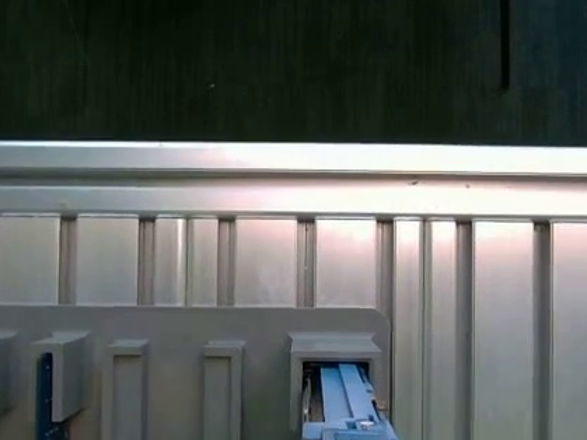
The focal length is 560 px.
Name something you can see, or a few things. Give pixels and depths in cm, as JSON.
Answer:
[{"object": "fixture", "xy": [168, 328], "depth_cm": 26.6}]

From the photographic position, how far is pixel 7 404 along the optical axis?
0.262 m

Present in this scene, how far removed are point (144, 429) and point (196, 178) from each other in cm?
12.4

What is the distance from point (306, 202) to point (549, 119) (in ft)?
3.248

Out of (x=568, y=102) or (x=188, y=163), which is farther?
(x=568, y=102)

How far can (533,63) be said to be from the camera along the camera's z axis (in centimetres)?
111.4

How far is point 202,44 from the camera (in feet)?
3.704

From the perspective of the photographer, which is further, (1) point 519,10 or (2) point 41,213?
(1) point 519,10

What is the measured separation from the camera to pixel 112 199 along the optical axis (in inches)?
11.05

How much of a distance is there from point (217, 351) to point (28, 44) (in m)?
1.094

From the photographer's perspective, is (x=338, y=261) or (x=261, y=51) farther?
(x=261, y=51)

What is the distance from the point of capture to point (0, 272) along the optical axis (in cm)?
27.9

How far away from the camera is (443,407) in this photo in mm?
269

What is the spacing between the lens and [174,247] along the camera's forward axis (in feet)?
0.912

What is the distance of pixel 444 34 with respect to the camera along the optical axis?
3.676ft

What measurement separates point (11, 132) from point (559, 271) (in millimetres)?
1119

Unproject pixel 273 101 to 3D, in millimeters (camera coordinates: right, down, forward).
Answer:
(-38, -234, 1116)

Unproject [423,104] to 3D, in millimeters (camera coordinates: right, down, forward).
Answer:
(261, -230, 1109)
